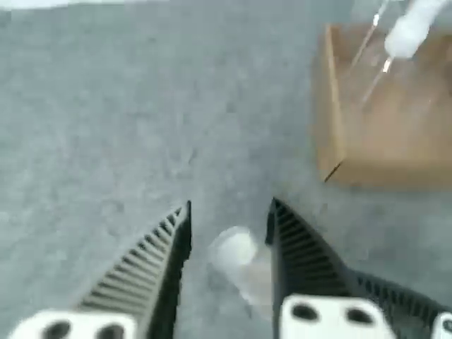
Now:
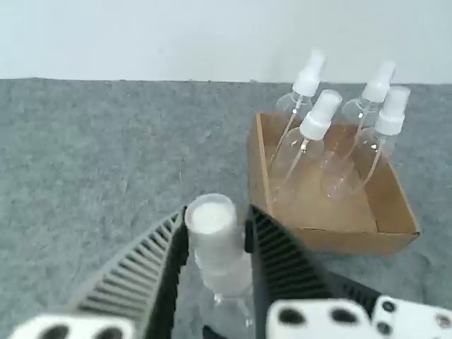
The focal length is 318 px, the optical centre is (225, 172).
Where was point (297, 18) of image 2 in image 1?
out of view
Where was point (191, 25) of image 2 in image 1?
out of view
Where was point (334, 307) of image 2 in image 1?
on the gripper
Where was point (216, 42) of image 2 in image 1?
out of view
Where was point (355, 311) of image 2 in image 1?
on the gripper
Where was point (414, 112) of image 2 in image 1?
out of view
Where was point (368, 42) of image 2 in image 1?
out of view
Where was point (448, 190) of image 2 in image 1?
out of view
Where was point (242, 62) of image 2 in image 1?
out of view
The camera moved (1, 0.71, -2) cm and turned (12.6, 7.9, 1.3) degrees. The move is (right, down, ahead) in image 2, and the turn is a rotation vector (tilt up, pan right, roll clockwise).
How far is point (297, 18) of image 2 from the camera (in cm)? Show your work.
In image 1: out of view, so can't triangulate
Depth by eye ≈ 49.0 cm
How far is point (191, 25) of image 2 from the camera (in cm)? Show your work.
In image 1: out of view, so can't triangulate
Depth by eye ≈ 48.9 cm
